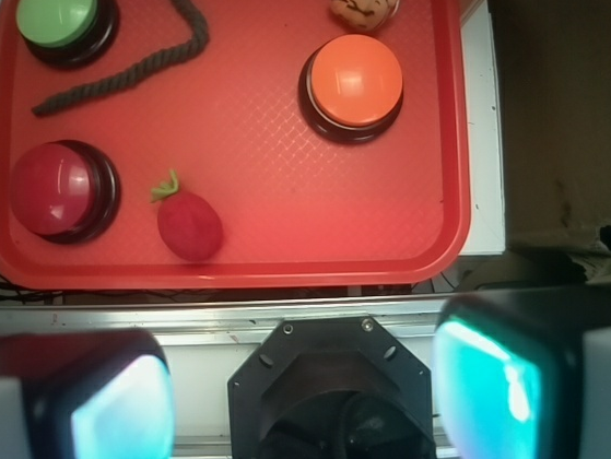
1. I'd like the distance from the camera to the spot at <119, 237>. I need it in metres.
~0.288 m
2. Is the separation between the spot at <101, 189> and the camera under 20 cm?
No
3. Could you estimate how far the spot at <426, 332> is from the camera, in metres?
~0.279 m
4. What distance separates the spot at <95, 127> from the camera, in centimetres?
~28.8 cm
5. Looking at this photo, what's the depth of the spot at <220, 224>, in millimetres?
~272 mm
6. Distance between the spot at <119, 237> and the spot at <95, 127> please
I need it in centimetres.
~9.4 cm
